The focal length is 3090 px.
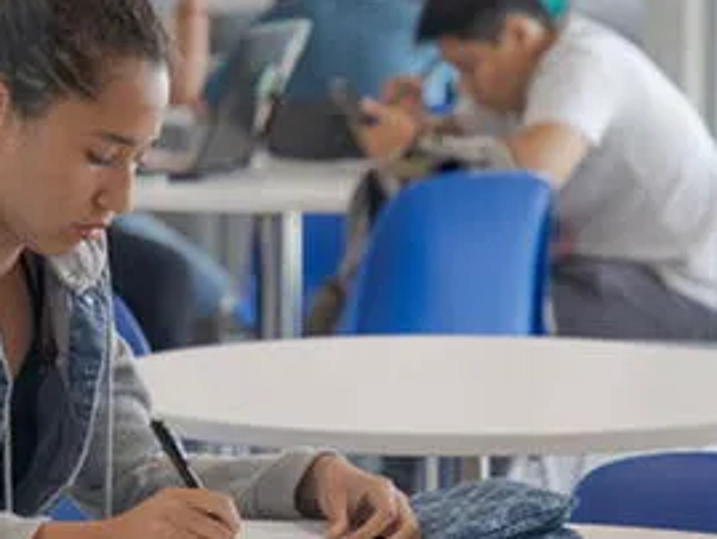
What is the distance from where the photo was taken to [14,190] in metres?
2.35

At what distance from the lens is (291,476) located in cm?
255

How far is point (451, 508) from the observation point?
2.41 m

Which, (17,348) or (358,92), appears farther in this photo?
(358,92)

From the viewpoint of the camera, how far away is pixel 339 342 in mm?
3827

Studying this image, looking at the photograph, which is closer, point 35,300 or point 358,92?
point 35,300

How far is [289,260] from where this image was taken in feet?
19.1

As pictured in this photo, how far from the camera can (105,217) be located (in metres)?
2.35

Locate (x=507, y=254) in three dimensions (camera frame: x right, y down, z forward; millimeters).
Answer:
(234, -23, 4842)

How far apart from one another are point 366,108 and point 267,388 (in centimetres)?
260

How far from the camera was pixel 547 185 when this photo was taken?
4896 millimetres

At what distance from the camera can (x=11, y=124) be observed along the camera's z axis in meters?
2.34

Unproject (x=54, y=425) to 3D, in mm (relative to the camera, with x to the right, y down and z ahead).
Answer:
(-246, 126, 2502)

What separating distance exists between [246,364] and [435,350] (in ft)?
0.98

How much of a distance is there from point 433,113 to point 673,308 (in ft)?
3.86

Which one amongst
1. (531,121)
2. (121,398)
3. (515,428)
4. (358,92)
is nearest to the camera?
(121,398)

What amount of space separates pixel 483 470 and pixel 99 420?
96 cm

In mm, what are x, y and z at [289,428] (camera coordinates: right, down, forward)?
(-70, 160, 3109)

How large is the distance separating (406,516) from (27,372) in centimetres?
34

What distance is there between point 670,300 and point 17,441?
120 inches

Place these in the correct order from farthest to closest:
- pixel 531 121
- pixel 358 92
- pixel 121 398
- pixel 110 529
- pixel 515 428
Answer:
pixel 358 92 → pixel 531 121 → pixel 515 428 → pixel 121 398 → pixel 110 529

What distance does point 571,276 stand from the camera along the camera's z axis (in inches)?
214
